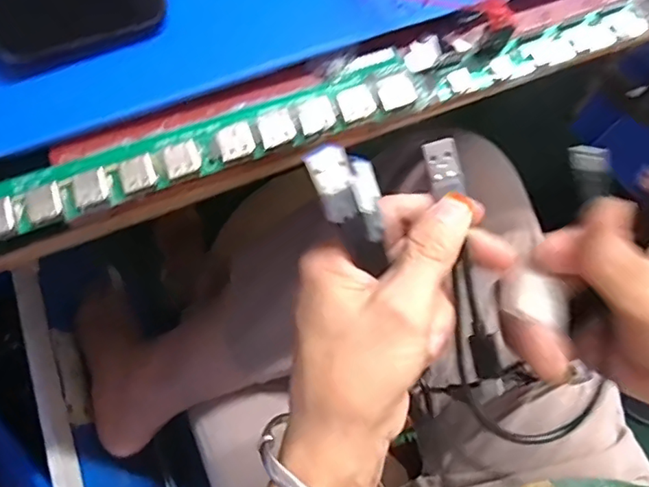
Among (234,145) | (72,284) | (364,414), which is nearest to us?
(364,414)

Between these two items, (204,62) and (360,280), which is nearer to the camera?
(360,280)

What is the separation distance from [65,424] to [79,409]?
35mm

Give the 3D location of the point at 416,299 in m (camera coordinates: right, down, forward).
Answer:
(0.034, 0.020, 0.200)

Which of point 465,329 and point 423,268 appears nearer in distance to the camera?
point 423,268

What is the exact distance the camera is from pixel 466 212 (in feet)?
0.715

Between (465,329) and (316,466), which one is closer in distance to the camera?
(316,466)

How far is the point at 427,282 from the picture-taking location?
203mm

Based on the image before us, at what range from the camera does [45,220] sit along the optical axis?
0.220 metres

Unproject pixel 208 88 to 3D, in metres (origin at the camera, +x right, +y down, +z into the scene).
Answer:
(-0.052, -0.069, 0.241)

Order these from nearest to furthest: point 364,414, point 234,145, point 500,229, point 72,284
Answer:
1. point 364,414
2. point 234,145
3. point 500,229
4. point 72,284

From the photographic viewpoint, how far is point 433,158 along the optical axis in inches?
8.81

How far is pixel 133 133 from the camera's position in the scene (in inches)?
9.31

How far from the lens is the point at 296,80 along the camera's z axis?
0.242 meters

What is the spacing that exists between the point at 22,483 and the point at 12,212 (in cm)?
41.9

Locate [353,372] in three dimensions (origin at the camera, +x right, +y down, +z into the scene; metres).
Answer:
(0.010, 0.046, 0.195)

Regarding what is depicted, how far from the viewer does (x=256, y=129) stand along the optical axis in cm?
22.9

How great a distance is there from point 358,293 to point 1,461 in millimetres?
492

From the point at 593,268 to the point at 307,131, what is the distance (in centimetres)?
12.5

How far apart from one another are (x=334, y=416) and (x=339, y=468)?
2.0 centimetres

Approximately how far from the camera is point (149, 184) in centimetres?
22.3

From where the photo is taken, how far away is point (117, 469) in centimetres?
50.9

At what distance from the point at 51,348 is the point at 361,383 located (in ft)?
1.272
